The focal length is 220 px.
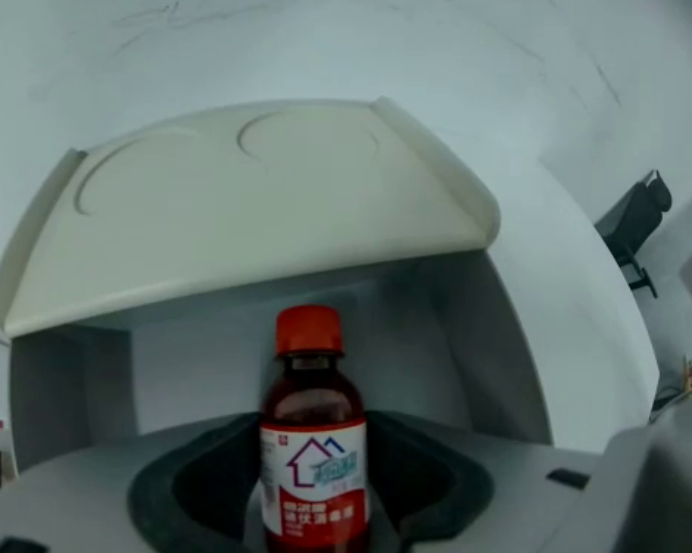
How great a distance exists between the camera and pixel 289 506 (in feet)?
0.174

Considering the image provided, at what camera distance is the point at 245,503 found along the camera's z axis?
0.052 metres

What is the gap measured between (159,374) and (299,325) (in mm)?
73

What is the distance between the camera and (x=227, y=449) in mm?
52

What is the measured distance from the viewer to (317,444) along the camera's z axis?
0.063m

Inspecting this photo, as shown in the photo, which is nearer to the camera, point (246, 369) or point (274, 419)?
point (274, 419)

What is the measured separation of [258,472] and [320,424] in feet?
0.131

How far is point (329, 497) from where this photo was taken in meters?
0.056

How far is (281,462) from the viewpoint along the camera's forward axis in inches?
2.39

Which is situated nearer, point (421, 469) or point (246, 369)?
point (421, 469)

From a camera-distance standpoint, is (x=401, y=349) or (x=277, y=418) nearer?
(x=277, y=418)

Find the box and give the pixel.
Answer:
(234, 203)

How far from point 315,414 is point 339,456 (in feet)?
0.060

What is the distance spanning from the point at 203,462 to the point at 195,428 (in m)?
0.014

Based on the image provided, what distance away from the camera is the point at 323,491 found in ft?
0.185

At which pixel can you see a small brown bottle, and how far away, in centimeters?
[314, 455], 6.1 centimeters

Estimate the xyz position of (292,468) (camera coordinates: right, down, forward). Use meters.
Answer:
(-0.017, 0.068, 0.059)

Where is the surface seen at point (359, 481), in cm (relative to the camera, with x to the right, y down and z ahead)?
(0.8, 7.7, 6.4)

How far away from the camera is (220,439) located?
0.168ft
